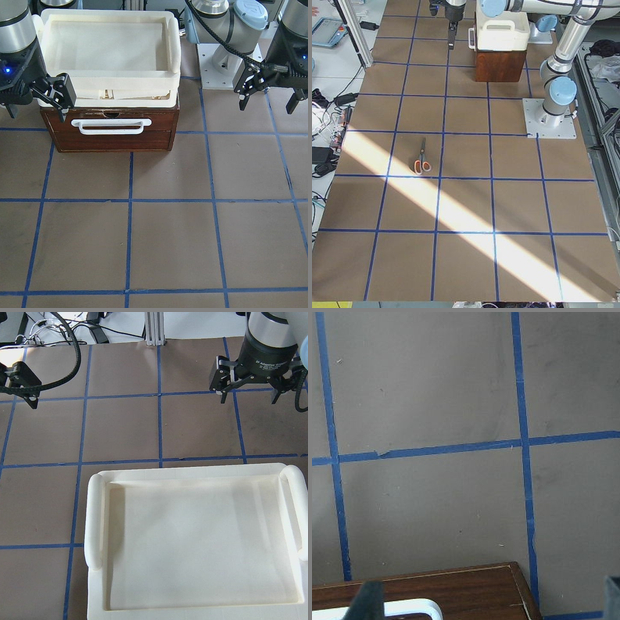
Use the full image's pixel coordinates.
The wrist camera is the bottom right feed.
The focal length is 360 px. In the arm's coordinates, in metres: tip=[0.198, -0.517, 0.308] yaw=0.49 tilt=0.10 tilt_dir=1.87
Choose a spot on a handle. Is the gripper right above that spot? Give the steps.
Handle: at (408, 607)
Going straight down, the gripper lands at: (471, 497)
Offset right in the image ≈ -0.062 m
Offset up in the image ≈ -0.077 m
Image right, in the arm's axes = (cos(yaw), sin(yaw)) = (cos(0.49), sin(0.49)) = (0.882, 0.471)
Image up, in the arm's axes = (-sin(yaw), cos(yaw)) = (-0.471, 0.882)
Move = offset right × image right + offset up × image up = -0.062 × (0.882, 0.471) + (-0.077) × (-0.471, 0.882) = (-0.018, -0.097) m
New position = tip + move = (0.198, -0.517) + (-0.018, -0.097) = (0.180, -0.614) m
Length of the move = √((-0.018)² + (-0.097)²) = 0.099 m
Lined up (within 0.02 m)? 0.099 ≥ 0.02, so no
